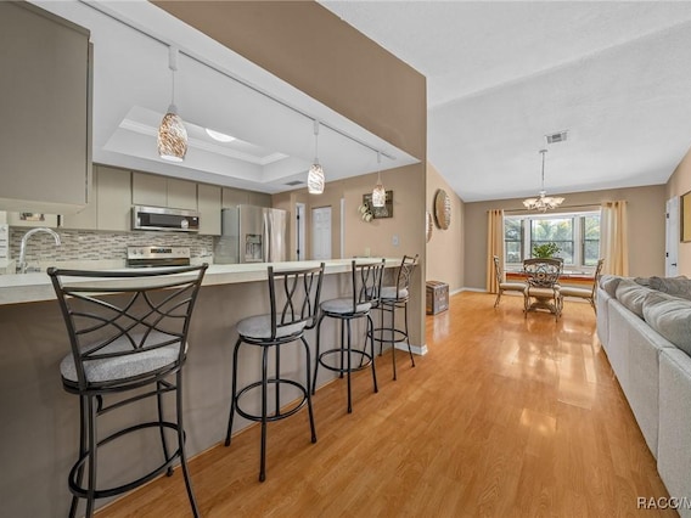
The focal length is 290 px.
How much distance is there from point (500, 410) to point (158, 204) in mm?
4394

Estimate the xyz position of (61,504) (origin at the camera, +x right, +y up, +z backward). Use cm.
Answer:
(-115, -99, -112)

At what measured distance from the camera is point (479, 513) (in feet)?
4.07

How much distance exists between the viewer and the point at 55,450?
1.11 metres

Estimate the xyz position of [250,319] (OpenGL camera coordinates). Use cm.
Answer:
(-55, -35, -163)

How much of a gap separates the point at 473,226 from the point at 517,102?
415 cm

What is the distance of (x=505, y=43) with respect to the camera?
2538 mm

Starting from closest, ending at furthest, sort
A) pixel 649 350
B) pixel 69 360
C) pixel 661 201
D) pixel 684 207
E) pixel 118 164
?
pixel 69 360
pixel 649 350
pixel 118 164
pixel 684 207
pixel 661 201

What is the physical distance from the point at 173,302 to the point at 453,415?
1.89m

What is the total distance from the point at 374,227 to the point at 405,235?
1.41 ft

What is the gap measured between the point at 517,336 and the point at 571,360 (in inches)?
31.5

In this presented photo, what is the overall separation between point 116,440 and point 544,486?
78.5 inches

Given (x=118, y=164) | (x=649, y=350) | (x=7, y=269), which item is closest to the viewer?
(x=649, y=350)

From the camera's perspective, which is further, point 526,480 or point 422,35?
point 422,35

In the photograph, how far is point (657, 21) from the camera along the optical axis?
96.0 inches

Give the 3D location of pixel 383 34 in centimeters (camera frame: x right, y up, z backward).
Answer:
(31, 187, -239)

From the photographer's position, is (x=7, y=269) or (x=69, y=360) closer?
(x=69, y=360)

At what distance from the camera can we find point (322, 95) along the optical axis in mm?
1923

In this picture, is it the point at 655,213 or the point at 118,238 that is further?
the point at 655,213

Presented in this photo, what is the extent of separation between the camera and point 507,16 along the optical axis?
7.33ft

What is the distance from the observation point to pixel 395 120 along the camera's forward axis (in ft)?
8.77

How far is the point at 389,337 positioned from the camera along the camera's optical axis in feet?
10.4

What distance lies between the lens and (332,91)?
6.57ft
